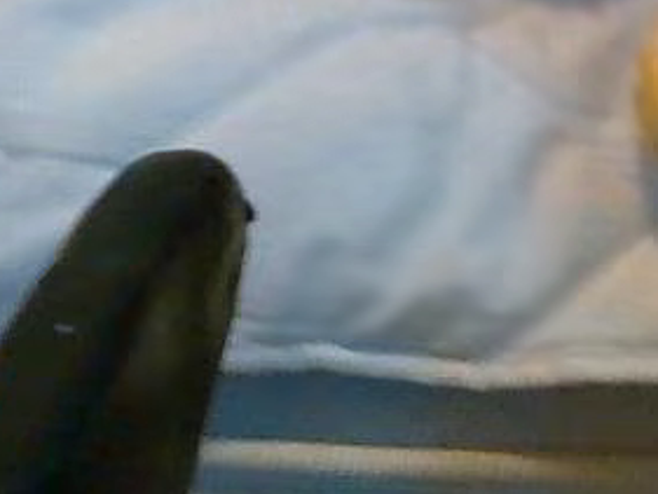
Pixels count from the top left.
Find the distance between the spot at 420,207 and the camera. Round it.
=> 0.26 metres
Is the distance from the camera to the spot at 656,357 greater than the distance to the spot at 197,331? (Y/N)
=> Y
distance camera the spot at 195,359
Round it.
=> 0.09 metres
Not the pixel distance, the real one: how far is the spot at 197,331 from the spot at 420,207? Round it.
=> 0.18 metres
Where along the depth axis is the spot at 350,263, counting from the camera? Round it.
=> 0.26 metres
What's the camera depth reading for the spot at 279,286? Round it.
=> 0.26 metres
